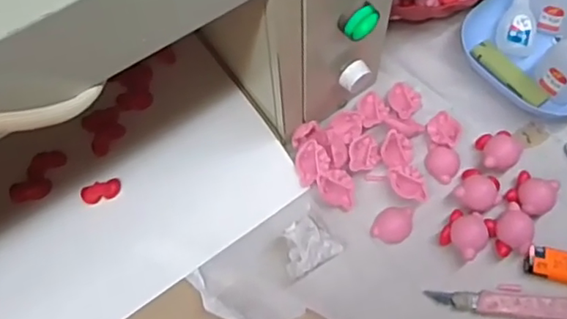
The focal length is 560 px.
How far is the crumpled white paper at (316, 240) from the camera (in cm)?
44.2
